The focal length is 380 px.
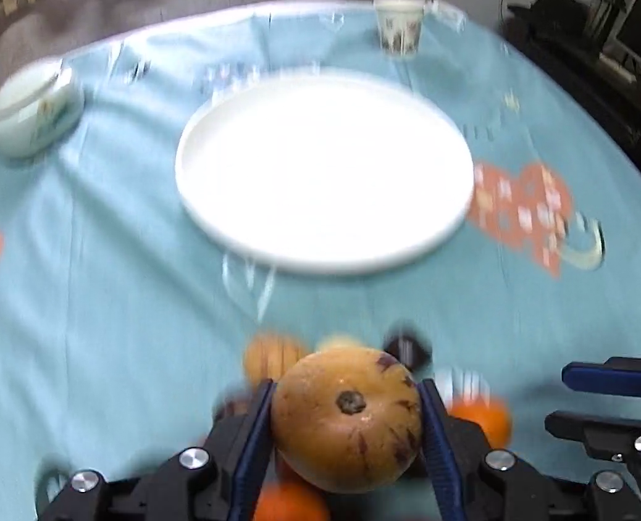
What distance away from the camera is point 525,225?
1.025 ft

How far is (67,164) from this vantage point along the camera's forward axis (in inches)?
12.98

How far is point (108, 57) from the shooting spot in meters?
0.479

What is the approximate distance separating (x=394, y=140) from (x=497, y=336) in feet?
0.691

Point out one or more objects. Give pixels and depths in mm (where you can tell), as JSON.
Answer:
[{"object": "patterned paper cup", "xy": [399, 25], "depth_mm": 433}, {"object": "large empty white plate", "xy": [325, 170], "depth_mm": 329}, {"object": "pale green lidded bowl", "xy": [31, 108]}]

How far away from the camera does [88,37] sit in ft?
2.658

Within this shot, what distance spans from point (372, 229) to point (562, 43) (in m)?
1.117

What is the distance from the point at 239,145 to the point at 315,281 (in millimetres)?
162

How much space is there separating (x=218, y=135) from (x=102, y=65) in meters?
0.338

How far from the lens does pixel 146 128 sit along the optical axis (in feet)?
1.204

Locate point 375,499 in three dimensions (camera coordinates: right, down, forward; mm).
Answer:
(30, 139, 188)

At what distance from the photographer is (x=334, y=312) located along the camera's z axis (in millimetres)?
256

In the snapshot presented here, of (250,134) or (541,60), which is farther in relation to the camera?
(541,60)

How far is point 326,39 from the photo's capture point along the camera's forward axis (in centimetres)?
49.1

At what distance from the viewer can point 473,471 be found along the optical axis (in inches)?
2.70

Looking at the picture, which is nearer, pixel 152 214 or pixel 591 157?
pixel 152 214

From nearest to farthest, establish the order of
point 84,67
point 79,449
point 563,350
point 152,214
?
point 79,449 → point 563,350 → point 152,214 → point 84,67

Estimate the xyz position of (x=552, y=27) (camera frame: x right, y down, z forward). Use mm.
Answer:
(729, -783, 891)
